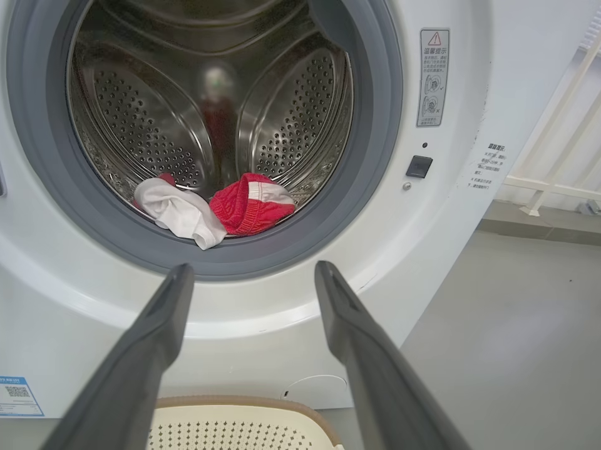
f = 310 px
Query: Say whether the spot at pixel 89,174 is located less than 50 cm from the camera that shot this. Reply YES or NO.
Result: YES
Query: Is the spot at pixel 509,314 nearer the camera than the spot at pixel 206,291, or is it the reverse?
Result: spot at pixel 206,291
Query: Give the 3D distance separating the spot at pixel 89,174 and the spot at pixel 519,140. I need it in cm. Digits only.
Result: 41.1
Query: How far is the spot at pixel 519,140 from where the picture was taken in cm? Digits only.
Result: 29.7
Query: Tell me the distance from the viewpoint to the spot at pixel 394,57. I need it in cm. Digits only.
Result: 26.6
Query: Which is nearer to us in this shot, the spot at pixel 300,229 or the spot at pixel 493,314?
Result: spot at pixel 300,229
Query: How far is it from the spot at pixel 493,314 over to the spot at pixel 206,291 in cm? Digits only.
Result: 97.4
Query: I want to know how far the spot at pixel 509,314 is from the spot at pixel 394,57. I need it in cm. Digits only.
Result: 104.7
